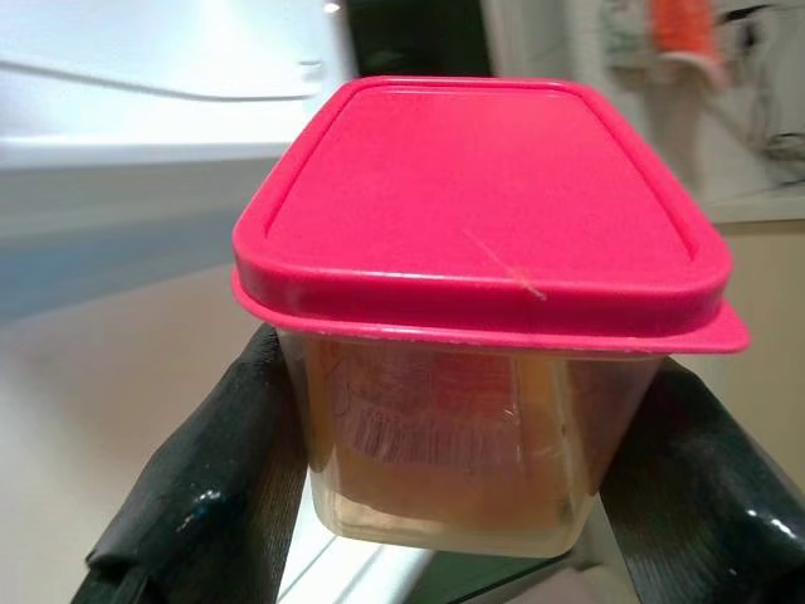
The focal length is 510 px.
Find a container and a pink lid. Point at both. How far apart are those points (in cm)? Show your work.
Container: pixel (479, 264), depth ≈ 5.9 cm
Pink lid: pixel (491, 213), depth ≈ 7.0 cm
Difference across the image ≈ 0.8 cm
Depth difference = 7.0 − 5.9 = 1.1 cm
Distance = √(difference across the image² + depth difference²) = √(0.8² + 1.1²) = 1.4 cm
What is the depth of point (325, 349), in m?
0.069
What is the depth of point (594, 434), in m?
0.073
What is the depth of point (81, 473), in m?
0.185
